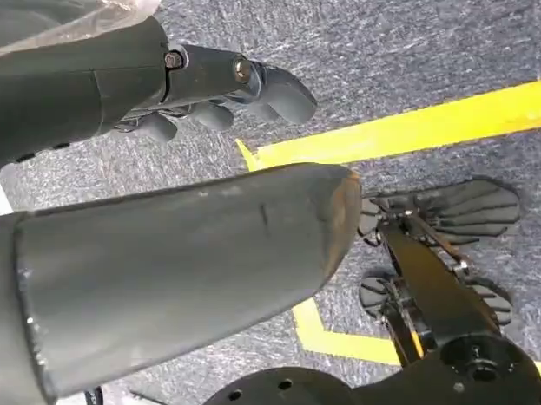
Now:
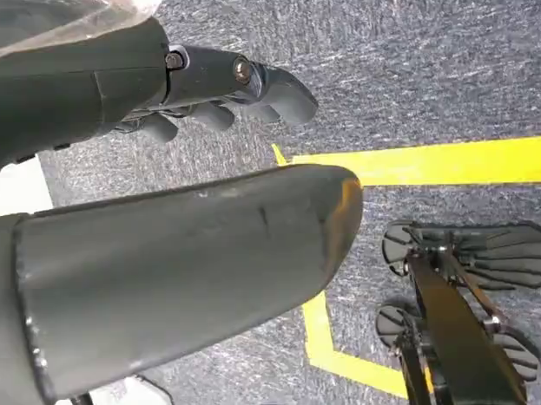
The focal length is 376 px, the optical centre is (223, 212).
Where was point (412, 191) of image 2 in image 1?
[373, 164]
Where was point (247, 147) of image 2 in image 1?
[212, 146]
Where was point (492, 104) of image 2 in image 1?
[432, 71]
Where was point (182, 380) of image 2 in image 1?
[181, 390]
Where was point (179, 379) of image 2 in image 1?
[177, 390]
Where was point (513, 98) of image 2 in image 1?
[449, 63]
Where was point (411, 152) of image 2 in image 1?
[366, 127]
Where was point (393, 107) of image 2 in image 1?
[344, 86]
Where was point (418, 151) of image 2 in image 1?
[373, 125]
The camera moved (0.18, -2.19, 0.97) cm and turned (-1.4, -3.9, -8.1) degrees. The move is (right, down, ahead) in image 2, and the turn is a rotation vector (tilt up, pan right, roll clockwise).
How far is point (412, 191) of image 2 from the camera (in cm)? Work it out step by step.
Match in image 1: (373, 164)
Lens distortion: small
Without the rotation = (373, 164) rotated by (1.4, 3.9, 8.1) degrees = (410, 177)
Shift in y = 177 - 191 = -14 px
Pixels from centre = 177 - 212 = -35 px
Depth = (focal length * move down - pixels from centre * move ahead) / shift = (376 * (-2.19) - (-35) * 0.97) / (-14) = (-823.44 - (-33.95)) / (-14) = -789.49 / (-14) = 56.4 cm
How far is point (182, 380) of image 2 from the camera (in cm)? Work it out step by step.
Match in image 1: (181, 390)
Lens distortion: small
Without the rotation = (181, 390) rotated by (1.4, 3.9, 8.1) degrees = (183, 372)
Shift in y = 372 - 380 = -8 px, too small to triangulate
Depth ~ 118.2 cm
